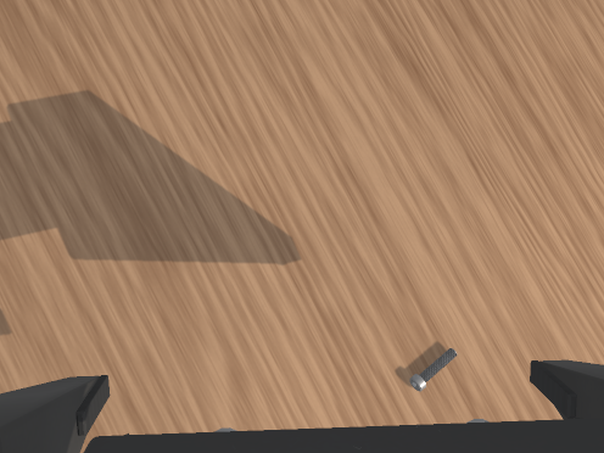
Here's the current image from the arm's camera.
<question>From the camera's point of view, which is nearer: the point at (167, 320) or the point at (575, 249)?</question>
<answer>The point at (167, 320).</answer>
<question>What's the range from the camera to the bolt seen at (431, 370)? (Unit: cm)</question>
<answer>17.8 cm.</answer>
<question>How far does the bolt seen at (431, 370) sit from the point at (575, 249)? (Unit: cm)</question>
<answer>6.9 cm.</answer>
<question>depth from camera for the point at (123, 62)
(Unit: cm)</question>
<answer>17.9 cm.</answer>
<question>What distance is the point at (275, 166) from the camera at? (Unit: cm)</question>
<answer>18.4 cm.</answer>
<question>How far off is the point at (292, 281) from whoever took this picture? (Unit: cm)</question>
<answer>17.7 cm.</answer>
